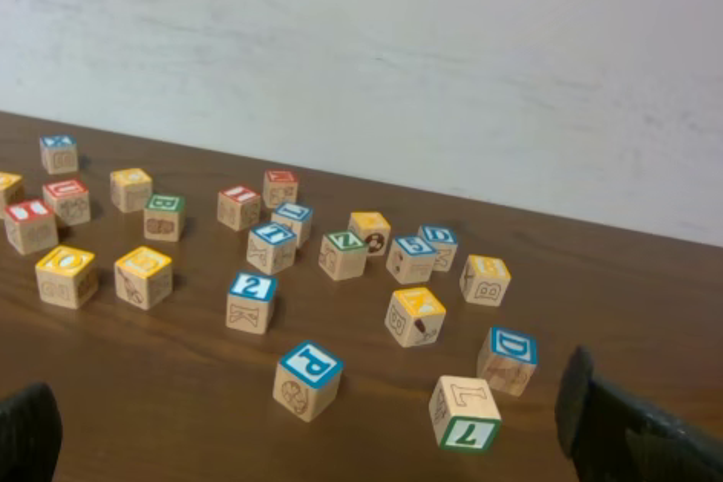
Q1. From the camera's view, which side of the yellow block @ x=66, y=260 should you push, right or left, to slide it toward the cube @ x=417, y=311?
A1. Left.

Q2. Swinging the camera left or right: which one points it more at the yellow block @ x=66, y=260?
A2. Left.

